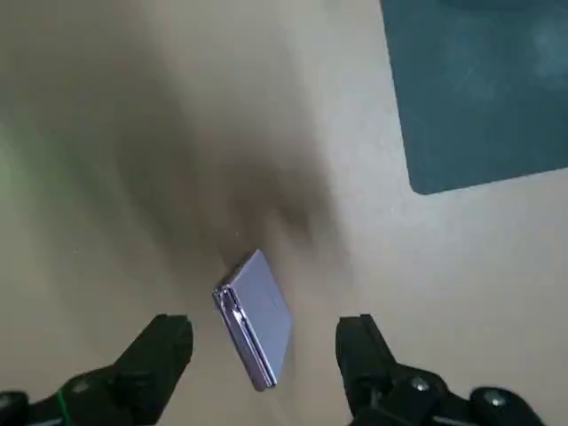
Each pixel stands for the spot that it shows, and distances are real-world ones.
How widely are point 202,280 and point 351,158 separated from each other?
16.3 cm

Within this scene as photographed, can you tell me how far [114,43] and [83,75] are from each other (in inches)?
1.48

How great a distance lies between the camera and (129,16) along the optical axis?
26.5cm

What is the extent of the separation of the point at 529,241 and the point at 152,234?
306mm

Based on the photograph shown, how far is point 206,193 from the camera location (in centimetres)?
28.4

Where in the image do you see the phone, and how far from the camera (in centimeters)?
(263, 302), 24.8 centimeters

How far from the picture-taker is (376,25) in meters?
0.248

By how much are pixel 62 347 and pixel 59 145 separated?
19.3cm

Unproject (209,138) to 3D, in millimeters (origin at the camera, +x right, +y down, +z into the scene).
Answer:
(-62, -63, 276)

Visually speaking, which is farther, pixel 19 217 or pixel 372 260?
pixel 19 217

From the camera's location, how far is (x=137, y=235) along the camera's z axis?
0.298 m

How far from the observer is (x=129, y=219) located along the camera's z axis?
0.296 metres

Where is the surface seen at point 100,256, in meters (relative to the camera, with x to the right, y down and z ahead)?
(-0.167, 0.035, 0.306)

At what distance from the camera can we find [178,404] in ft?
1.067

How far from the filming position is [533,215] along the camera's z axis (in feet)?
0.852

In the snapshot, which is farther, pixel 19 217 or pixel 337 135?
pixel 19 217

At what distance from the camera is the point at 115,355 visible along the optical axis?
1.063 ft
